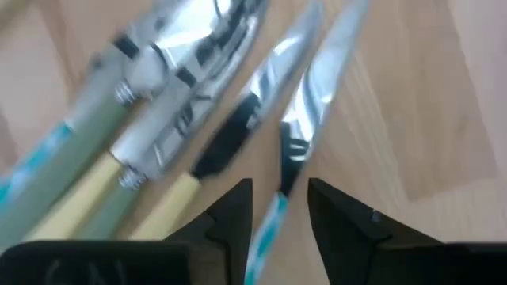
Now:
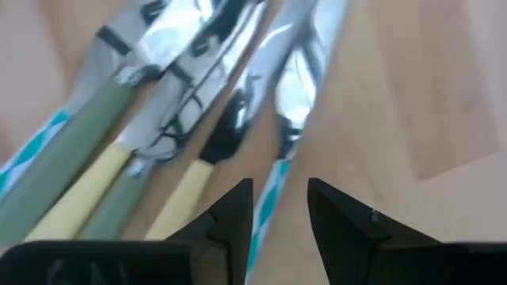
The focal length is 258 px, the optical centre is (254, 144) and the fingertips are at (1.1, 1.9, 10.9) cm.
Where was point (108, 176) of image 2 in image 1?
[102, 185]
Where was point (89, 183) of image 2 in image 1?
[83, 189]
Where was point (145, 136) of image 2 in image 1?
[139, 148]
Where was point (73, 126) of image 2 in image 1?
[71, 135]
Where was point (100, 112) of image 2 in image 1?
[97, 123]
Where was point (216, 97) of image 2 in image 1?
[210, 113]
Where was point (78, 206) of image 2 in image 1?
[72, 211]
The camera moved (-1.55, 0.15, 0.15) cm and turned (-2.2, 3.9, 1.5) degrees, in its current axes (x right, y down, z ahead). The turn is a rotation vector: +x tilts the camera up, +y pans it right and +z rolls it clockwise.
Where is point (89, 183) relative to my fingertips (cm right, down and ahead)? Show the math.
Match in image 1: (83, 189)
Lens distortion: small
Corrected for the turn = (83, 189) rotated by (2.2, -3.9, -1.5) degrees = (59, 186)
Parallax in x = 59 - 89 = -30 px
Pixels from centre = 59 - 254 = -195 px
Depth = (focal length * move right - pixels from centre * move ahead) / parallax = (258 * (-1.55) - (-195) * 0.15) / (-30) = (-399.9 - (-29.25)) / (-30) = -370.65 / (-30) = 12.4 cm
Right of the camera = (x - centre x) * depth / focal length = (89 - 254) * 12.4 / 258 = -7.9 cm
Down from the camera = (y - centre y) * depth / focal length = (183 - 144) * 12.4 / 258 = 1.9 cm
Offset = (right, down, depth) - fingertips = (-7.9, 1.9, 12.4) - (1.1, 1.9, 10.9) = (-9.0, 0.0, 1.5) cm
Between the fingers? no
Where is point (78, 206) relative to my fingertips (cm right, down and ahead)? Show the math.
Match in image 1: (72, 211)
Lens distortion: small
Corrected for the turn = (72, 211) rotated by (2.2, -3.9, -1.5) degrees = (48, 209)
Parallax in x = 48 - 78 = -30 px
Pixels from centre = 48 - 254 = -206 px
Depth = (focal length * move right - pixels from centre * move ahead) / parallax = (258 * (-1.55) - (-206) * 0.15) / (-30) = (-399.9 - (-30.9)) / (-30) = -369 / (-30) = 12.3 cm
Right of the camera = (x - centre x) * depth / focal length = (78 - 254) * 12.3 / 258 = -8.4 cm
Down from the camera = (y - centre y) * depth / focal length = (206 - 144) * 12.3 / 258 = 3.0 cm
Offset = (right, down, depth) - fingertips = (-8.4, 3.0, 12.3) - (1.1, 1.9, 10.9) = (-9.5, 1.1, 1.4) cm
Between the fingers? no
